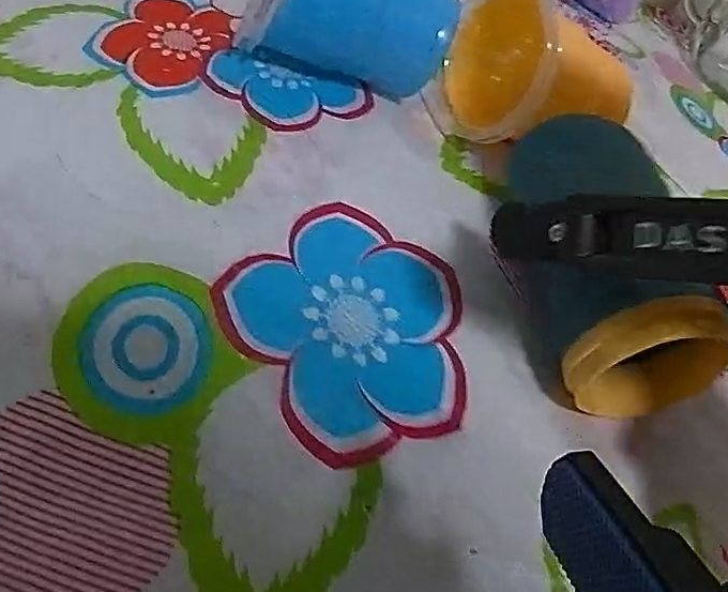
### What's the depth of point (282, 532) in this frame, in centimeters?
around 16.5 centimeters

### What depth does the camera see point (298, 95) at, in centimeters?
around 26.9 centimeters

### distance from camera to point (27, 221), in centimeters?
around 18.7 centimeters

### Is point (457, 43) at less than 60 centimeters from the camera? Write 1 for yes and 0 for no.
1

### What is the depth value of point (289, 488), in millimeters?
around 173 millimeters

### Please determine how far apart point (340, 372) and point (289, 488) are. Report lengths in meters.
around 0.042 meters

